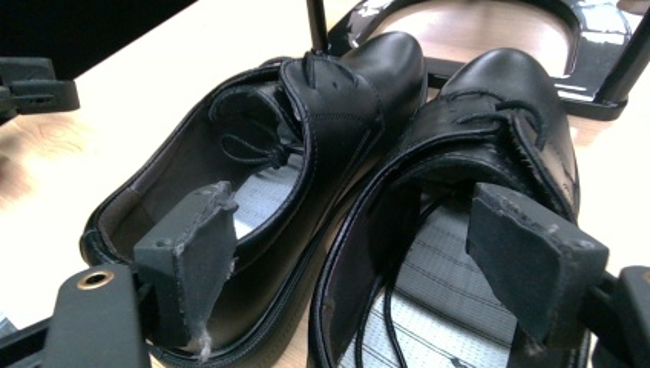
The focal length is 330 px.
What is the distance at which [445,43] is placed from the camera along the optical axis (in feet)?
1.11

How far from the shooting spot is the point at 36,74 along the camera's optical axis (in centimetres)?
32.2

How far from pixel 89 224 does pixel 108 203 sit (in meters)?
0.02

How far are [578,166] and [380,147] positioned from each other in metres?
0.14

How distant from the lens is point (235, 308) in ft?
0.45

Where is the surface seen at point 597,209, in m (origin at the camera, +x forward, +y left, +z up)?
(0.201, -0.166, -0.016)

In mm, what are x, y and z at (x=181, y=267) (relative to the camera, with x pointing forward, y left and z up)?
(67, 29, -17)

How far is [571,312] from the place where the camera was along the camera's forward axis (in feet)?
0.22

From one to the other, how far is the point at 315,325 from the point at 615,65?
27.1 cm

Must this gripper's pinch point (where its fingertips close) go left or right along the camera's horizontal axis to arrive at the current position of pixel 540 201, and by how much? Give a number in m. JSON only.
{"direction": "right", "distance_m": 0.049}

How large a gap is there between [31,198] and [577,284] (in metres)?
0.36

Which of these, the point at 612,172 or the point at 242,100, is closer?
the point at 242,100

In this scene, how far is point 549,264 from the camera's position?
67 millimetres

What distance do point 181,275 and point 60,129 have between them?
0.37 metres

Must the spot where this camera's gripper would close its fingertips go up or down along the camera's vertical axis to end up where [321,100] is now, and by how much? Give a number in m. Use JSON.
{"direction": "up", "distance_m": 0.045}

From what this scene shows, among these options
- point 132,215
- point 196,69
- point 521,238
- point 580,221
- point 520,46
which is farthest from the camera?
point 196,69

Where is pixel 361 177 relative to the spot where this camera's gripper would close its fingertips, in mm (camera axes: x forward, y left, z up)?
(74, -12, 10)

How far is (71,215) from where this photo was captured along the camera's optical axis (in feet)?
0.85

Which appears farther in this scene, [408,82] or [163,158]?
[408,82]

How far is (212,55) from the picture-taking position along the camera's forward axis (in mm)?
393

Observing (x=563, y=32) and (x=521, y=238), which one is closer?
(x=521, y=238)

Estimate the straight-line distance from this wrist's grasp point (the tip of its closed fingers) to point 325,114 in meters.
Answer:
0.06

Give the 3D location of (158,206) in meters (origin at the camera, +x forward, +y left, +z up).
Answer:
(0.167, 0.083, -0.011)

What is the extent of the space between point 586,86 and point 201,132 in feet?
0.92

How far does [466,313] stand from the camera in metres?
0.16

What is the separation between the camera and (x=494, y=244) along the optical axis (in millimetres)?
84

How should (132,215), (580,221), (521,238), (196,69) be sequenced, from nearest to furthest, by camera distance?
1. (521,238)
2. (132,215)
3. (580,221)
4. (196,69)
